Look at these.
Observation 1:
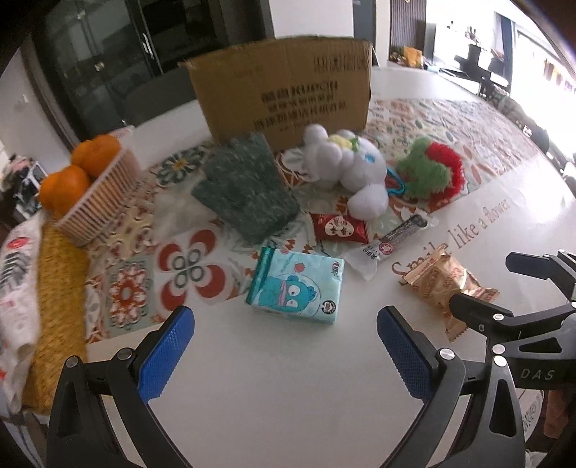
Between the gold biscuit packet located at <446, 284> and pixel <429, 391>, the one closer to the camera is pixel <429, 391>.
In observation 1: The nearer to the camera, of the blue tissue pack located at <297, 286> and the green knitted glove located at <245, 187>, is the blue tissue pack.
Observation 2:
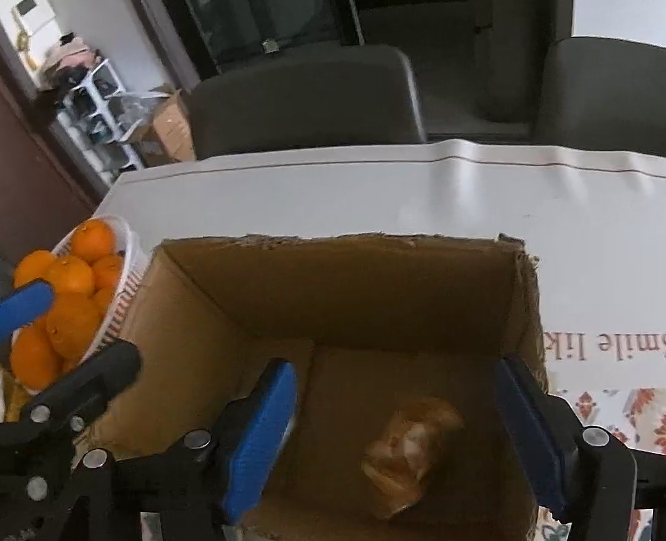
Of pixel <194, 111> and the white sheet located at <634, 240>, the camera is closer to the white sheet located at <634, 240>.
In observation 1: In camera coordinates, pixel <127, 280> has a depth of 217 mm.
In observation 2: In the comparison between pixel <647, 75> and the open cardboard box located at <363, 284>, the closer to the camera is the open cardboard box located at <363, 284>.
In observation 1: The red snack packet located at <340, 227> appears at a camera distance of 200 mm.
